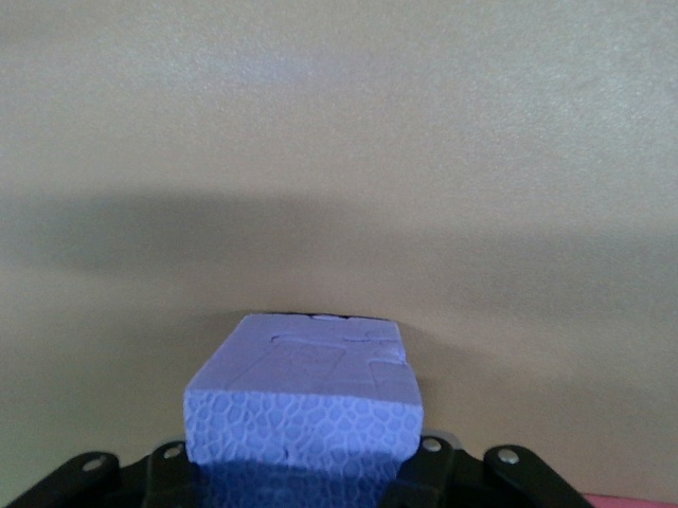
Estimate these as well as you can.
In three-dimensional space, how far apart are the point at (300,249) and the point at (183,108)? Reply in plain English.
Looks like 6.9 cm.

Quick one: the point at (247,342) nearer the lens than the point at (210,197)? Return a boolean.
true

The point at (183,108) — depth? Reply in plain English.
The depth is 15.5 cm.

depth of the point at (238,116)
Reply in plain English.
I'd estimate 15.3 cm.

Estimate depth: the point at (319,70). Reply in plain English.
14.6 cm from the camera.

